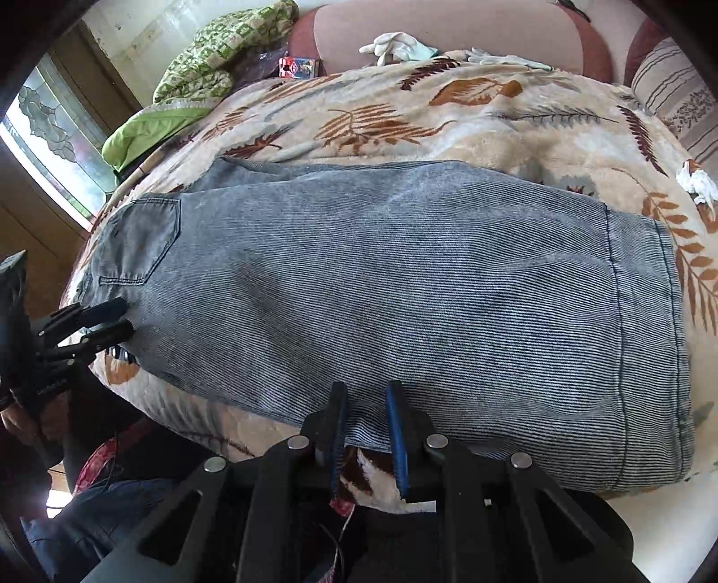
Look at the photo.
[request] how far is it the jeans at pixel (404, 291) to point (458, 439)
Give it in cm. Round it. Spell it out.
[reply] eight centimetres
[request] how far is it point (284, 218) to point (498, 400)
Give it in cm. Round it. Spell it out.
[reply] seventeen centimetres
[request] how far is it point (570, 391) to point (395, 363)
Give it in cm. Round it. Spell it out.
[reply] eight centimetres
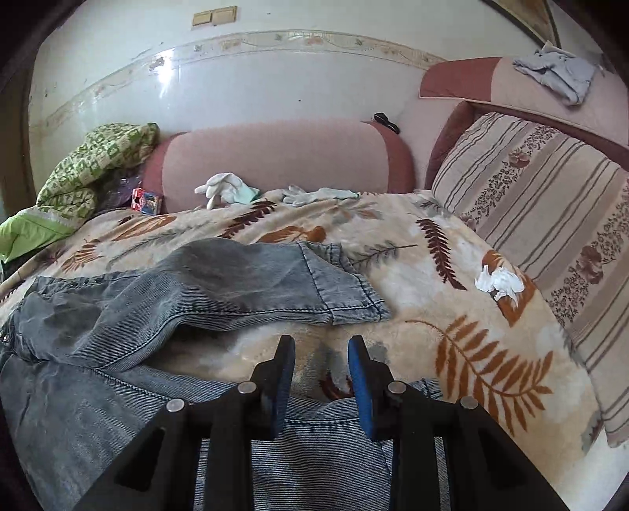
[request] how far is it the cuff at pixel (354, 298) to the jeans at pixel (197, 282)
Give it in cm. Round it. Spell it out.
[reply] sixteen centimetres
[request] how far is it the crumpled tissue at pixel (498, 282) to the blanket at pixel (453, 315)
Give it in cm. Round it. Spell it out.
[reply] nine centimetres
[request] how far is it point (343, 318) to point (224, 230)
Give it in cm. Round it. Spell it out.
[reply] thirty centimetres
